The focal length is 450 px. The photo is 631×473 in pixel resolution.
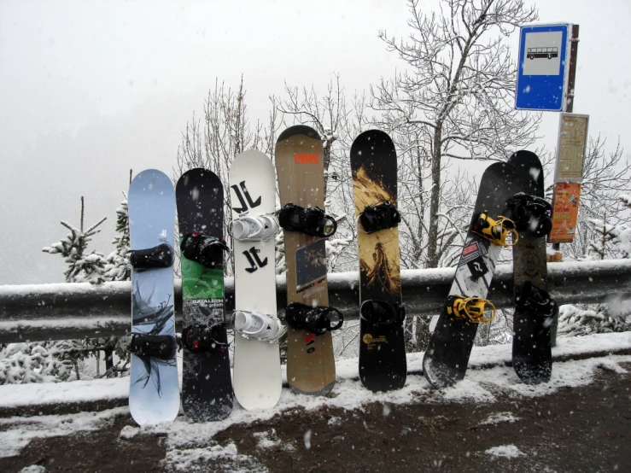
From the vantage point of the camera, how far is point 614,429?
2283 mm

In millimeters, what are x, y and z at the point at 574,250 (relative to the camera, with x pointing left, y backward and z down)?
(-11570, -20203, 630)

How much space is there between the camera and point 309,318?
2590mm

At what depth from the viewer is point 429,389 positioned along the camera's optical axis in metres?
2.70

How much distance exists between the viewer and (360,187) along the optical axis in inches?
118

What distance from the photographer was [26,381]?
322 centimetres

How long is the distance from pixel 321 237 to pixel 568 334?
3195 millimetres

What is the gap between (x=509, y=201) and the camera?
2969mm

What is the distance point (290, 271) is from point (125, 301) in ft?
3.18

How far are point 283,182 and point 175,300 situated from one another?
982 mm

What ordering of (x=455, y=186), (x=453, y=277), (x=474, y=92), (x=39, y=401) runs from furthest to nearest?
(x=455, y=186) → (x=474, y=92) → (x=453, y=277) → (x=39, y=401)

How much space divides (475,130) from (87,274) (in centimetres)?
1094

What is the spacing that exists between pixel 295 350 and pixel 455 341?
3.34ft

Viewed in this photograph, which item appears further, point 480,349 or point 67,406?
point 480,349

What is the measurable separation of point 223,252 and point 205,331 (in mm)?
461

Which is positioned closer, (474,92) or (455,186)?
(474,92)

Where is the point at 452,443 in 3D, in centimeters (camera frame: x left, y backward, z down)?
(-66, -217, 99)

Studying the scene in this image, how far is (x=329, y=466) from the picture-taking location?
199 cm

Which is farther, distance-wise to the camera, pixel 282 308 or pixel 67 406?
pixel 282 308

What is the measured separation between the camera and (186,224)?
8.82ft

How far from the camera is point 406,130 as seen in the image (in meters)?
12.5

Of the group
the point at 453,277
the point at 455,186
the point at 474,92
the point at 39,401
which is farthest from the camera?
the point at 455,186

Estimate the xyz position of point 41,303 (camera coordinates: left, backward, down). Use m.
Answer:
(1.51, -2.49, 0.37)
